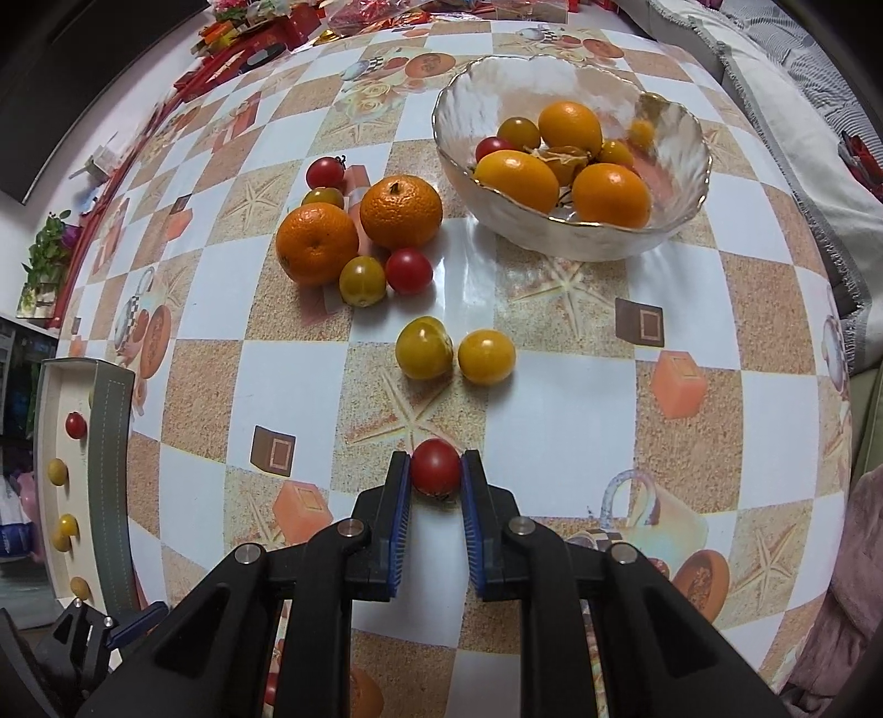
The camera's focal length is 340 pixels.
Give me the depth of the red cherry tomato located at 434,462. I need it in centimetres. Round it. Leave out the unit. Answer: 11
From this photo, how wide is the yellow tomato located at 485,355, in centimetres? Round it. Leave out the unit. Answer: 2
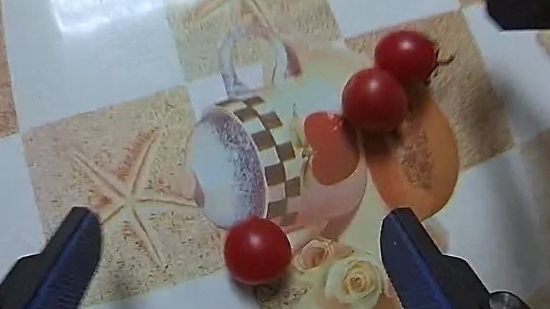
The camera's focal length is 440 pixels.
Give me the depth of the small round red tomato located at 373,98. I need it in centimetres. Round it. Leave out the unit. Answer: 15
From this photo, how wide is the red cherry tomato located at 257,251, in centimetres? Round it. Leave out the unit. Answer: 2
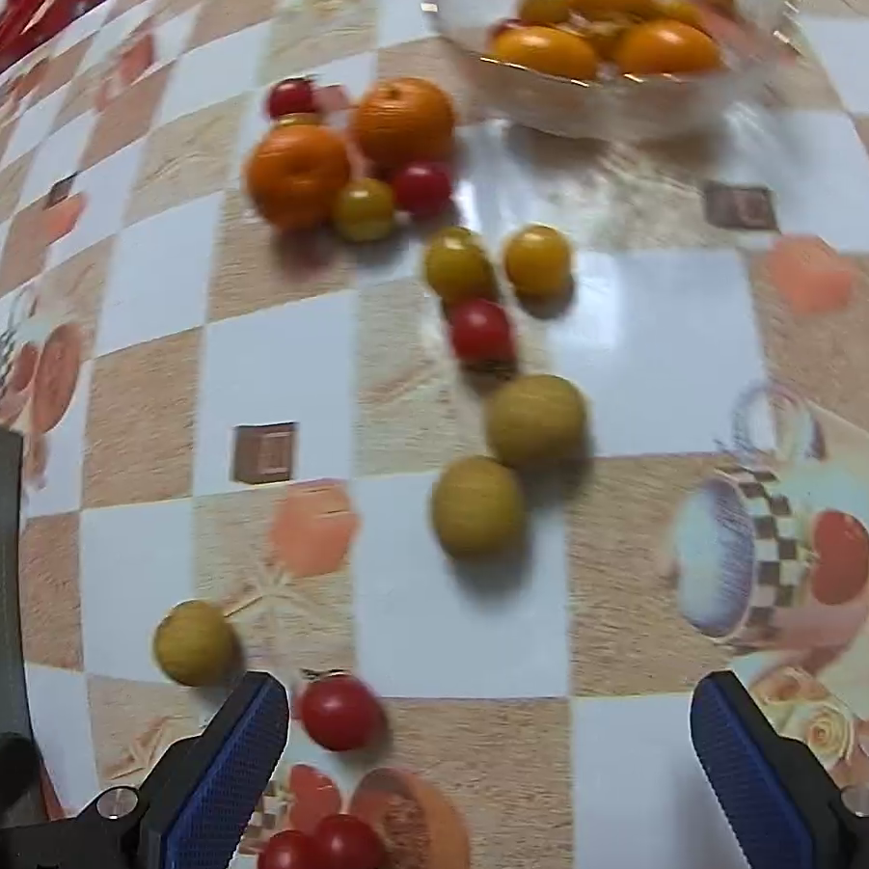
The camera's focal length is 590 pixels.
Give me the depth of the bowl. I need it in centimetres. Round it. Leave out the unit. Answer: 14
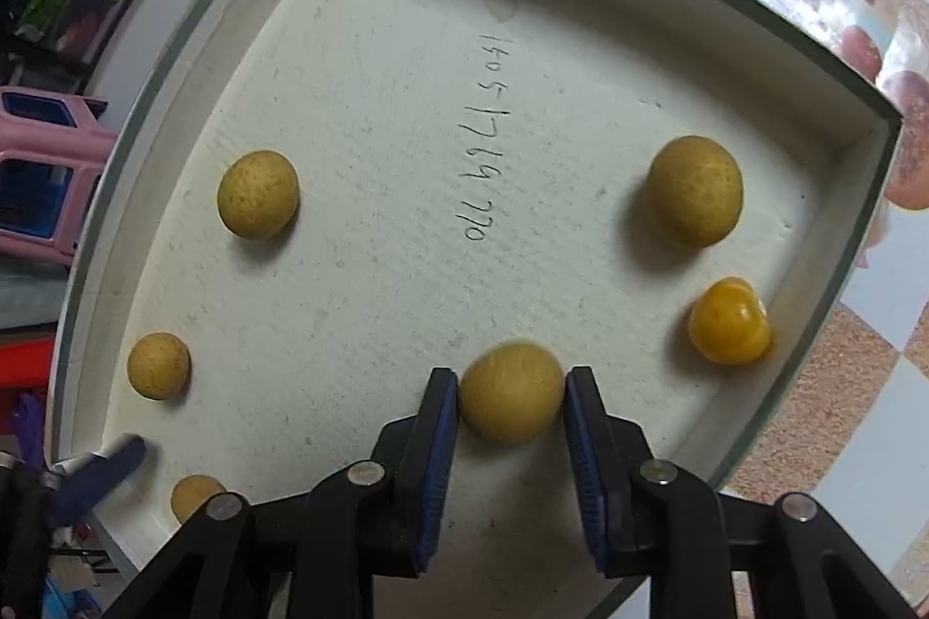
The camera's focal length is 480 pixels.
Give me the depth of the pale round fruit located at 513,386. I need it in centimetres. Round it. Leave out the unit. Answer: 11
